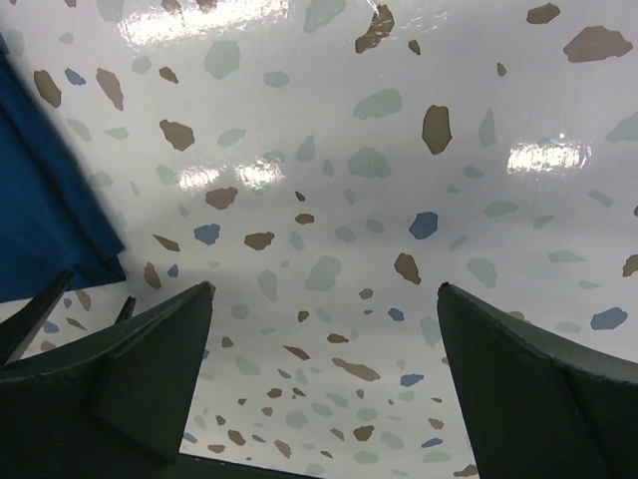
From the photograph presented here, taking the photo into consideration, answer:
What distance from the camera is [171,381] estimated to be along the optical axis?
0.111 meters

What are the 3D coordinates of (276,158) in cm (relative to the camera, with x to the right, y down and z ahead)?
(-2.5, -4.3, 19.3)

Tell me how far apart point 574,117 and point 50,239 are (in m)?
0.280

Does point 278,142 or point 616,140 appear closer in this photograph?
point 616,140

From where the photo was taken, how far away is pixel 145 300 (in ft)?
0.874

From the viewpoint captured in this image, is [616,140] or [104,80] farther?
[104,80]

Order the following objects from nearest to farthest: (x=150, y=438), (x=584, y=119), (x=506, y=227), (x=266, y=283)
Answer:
(x=150, y=438) → (x=584, y=119) → (x=506, y=227) → (x=266, y=283)

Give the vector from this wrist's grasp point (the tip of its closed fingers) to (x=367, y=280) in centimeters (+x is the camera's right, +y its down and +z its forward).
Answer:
(2.3, 0.1, 6.3)

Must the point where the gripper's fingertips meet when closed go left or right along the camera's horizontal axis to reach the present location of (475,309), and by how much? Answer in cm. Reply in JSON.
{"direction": "right", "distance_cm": 4.4}

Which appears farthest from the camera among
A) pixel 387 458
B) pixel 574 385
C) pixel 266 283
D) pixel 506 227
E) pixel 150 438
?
pixel 387 458

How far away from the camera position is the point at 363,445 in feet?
0.919

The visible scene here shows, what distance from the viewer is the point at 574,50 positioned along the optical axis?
0.142 m

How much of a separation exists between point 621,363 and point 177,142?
0.200 metres

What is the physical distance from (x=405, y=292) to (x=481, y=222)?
5.5 centimetres

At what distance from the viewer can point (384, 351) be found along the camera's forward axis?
233 millimetres

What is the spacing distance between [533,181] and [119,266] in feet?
0.803

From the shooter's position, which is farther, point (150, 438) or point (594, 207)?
point (594, 207)

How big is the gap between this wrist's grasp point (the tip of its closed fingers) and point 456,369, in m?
0.054

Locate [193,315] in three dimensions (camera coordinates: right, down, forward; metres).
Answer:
(-0.044, 0.023, 0.130)

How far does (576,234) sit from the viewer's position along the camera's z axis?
172mm

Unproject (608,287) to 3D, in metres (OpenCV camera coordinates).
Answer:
(0.131, 0.020, 0.180)

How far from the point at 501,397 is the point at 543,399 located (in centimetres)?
1.9

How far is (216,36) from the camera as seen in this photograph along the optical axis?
0.172 m

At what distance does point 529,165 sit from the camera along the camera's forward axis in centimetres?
16.4

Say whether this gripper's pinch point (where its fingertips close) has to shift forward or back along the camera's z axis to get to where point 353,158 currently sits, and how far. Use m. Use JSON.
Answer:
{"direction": "forward", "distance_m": 0.033}

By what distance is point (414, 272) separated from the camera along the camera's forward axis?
0.203 metres

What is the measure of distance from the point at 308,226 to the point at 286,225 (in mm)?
12
